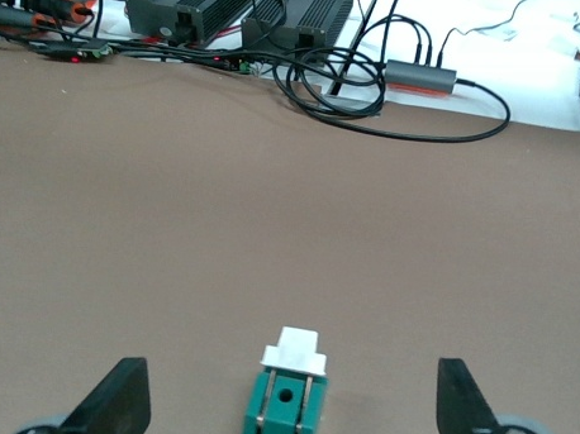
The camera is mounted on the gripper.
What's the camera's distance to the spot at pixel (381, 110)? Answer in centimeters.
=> 60.4
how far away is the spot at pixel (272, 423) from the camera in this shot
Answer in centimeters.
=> 27.9
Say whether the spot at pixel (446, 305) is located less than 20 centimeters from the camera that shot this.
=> No
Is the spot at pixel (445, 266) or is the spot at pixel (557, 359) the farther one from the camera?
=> spot at pixel (445, 266)
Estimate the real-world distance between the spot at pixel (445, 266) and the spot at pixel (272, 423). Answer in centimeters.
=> 21.8
